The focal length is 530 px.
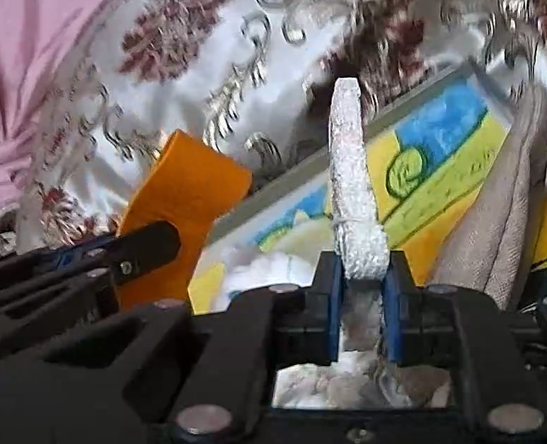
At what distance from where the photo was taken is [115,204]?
0.510m

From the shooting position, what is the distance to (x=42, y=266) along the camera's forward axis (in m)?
0.207

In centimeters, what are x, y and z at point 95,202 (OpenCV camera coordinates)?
(-18.3, -1.5, 51.8)

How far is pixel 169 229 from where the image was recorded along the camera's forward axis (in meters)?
0.225

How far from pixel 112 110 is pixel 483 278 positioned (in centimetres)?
46.8

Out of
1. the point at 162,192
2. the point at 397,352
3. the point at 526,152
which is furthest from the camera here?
the point at 162,192

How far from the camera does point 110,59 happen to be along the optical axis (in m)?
0.593

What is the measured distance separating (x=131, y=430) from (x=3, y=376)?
24 mm

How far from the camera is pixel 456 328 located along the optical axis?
0.278 feet

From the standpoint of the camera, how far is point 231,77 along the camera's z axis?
46.5 centimetres

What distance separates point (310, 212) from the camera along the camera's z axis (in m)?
0.398

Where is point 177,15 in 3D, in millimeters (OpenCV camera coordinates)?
(-112, -224, 547)

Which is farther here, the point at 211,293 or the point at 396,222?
the point at 211,293

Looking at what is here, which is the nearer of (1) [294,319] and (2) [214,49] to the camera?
(1) [294,319]

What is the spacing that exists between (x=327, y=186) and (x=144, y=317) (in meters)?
0.322

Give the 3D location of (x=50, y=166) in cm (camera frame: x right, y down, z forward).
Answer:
(-26.8, -5.8, 59.0)

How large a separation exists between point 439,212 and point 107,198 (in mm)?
338

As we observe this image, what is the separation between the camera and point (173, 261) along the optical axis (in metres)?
0.229

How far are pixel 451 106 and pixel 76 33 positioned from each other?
0.624m

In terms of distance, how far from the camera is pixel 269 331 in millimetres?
87

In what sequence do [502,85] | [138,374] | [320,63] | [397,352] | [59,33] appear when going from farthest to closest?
[59,33]
[320,63]
[502,85]
[397,352]
[138,374]

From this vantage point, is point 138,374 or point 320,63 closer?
point 138,374

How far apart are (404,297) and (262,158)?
1.118ft
